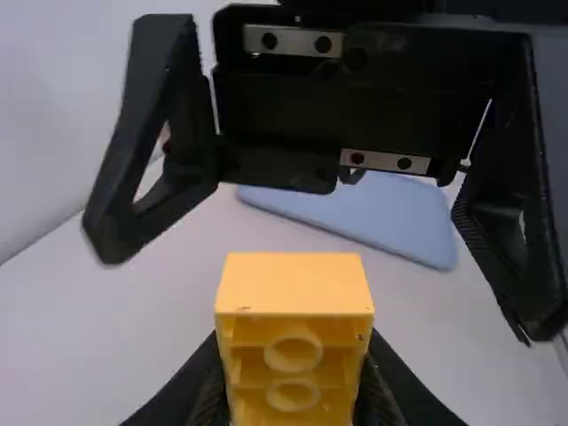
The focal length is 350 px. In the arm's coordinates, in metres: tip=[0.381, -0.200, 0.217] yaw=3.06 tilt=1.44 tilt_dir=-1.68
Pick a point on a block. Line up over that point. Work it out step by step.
Block: pixel (295, 329)
Where the gripper would land: (293, 342)
Offset right in the image ≈ -0.004 m
Offset up in the image ≈ -0.013 m (as if seen from straight overhead; perspective puts the point's pixel above the landing spot)
Image right, in the arm's axes = (cos(yaw), sin(yaw)) = (cos(3.06), sin(3.06)) = (-0.997, 0.082)
Image up, in the arm's axes = (-sin(yaw), cos(yaw)) = (-0.082, -0.997)
Move = offset right × image right + offset up × image up = -0.004 × (-0.997, 0.082) + (-0.013) × (-0.082, -0.997) = (0.005, 0.013) m
New position = tip + move = (0.381, -0.200) + (0.005, 0.013) = (0.386, -0.187) m
Length of the move = √(0.005² + 0.013²) = 0.014 m
Lined up to begin with (within 0.02 m)? 0.014 < 0.02, so yes
